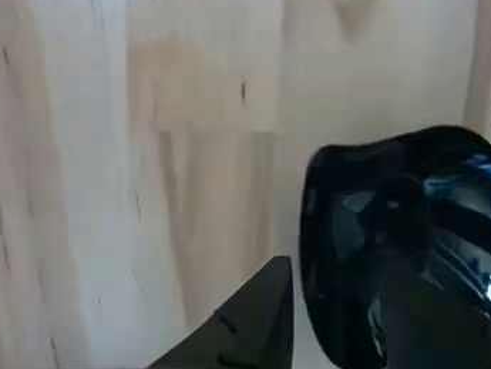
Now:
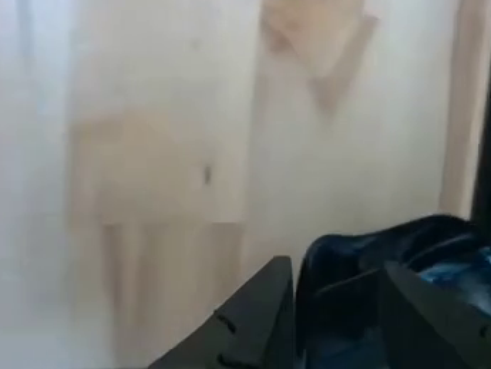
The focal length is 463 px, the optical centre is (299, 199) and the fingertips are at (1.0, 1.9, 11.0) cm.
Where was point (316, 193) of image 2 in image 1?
[341, 105]
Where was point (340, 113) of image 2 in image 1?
[364, 33]
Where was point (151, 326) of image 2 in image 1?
[203, 219]
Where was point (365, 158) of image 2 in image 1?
[388, 74]
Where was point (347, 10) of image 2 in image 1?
out of view
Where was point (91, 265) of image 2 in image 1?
[151, 164]
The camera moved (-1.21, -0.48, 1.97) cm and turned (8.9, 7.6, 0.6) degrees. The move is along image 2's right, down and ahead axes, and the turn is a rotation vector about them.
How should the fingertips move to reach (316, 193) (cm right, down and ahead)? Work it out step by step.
Match in image 1: (341, 105)
Lens distortion: small
Without the rotation = (341, 105) rotated by (-8.9, -7.6, -0.6) degrees = (279, 178)
Disparity in x = 279 - 316 = -37 px
Pixels from centre = 279 - 299 = -20 px
Depth = (focal length * move right - pixels from centre * move ahead) / disparity = (463 * (-1.21) - (-20) * 1.97) / (-37) = (-560.23 - (-39.4)) / (-37) = -520.83 / (-37) = 14.1 cm
Right of the camera = (x - centre x) * depth / focal length = (316 - 299) * 14.1 / 463 = 0.5 cm
Down from the camera = (y - centre y) * depth / focal length = (193 - 199) * 14.1 / 463 = -0.2 cm
Offset = (right, down, depth) - fingertips = (0.5, -0.2, 14.1) - (1.0, 1.9, 11.0) = (-0.5, -2.1, 3.1) cm
Would closing now pinch that exact spot? no
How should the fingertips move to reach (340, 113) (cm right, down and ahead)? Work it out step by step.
Match in image 1: (364, 33)
Lens distortion: small
Without the rotation = (364, 33) rotated by (-8.9, -7.6, -0.6) degrees = (299, 111)
Disparity in x = 299 - 340 = -41 px
Pixels from centre = 299 - 299 = 0 px
Depth = (focal length * move right - pixels from centre * move ahead) / disparity = (463 * (-1.21) - 0 * 1.97) / (-41) = (-560.23 - 0) / (-41) = -560.23 / (-41) = 13.7 cm
Right of the camera = (x - centre x) * depth / focal length = (340 - 299) * 13.7 / 463 = 1.2 cm
Down from the camera = (y - centre y) * depth / focal length = (113 - 199) * 13.7 / 463 = -2.5 cm
Offset = (right, down, depth) - fingertips = (1.2, -2.5, 13.7) - (1.0, 1.9, 11.0) = (0.2, -4.4, 2.7) cm
Would closing now pinch that exact spot? no
